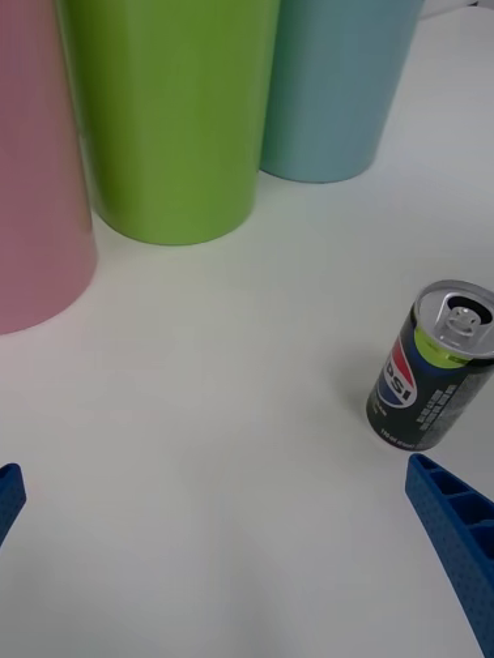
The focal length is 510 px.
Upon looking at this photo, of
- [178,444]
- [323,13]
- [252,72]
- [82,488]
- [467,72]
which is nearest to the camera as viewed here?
[82,488]

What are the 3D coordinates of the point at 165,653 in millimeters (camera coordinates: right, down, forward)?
(-40, 158, 246)

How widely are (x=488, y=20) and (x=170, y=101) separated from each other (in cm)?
72.1

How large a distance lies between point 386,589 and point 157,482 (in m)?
0.14

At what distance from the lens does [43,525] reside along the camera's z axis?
28.3 centimetres

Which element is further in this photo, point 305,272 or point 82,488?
point 305,272

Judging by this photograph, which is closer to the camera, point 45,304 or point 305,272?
point 45,304

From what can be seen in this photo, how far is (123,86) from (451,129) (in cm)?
41.2

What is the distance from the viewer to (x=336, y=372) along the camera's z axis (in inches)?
14.32

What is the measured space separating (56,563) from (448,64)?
74.8cm

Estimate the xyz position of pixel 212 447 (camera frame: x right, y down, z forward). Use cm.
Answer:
(-2.2, 7.4, 32.0)

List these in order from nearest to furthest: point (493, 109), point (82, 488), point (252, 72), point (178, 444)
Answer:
point (82, 488) < point (178, 444) < point (252, 72) < point (493, 109)

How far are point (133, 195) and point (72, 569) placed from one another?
27.1 cm

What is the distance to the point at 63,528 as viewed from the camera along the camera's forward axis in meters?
0.28

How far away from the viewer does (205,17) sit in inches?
11.90

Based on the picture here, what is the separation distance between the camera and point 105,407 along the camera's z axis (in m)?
0.33

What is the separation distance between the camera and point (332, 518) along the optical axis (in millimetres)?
295

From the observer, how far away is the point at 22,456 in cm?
30.9

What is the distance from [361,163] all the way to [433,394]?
305 mm

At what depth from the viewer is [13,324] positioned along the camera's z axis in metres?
0.36

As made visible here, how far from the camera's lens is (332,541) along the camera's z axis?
0.29 m

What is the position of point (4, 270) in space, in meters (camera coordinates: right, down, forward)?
(-0.157, -0.038, 0.325)
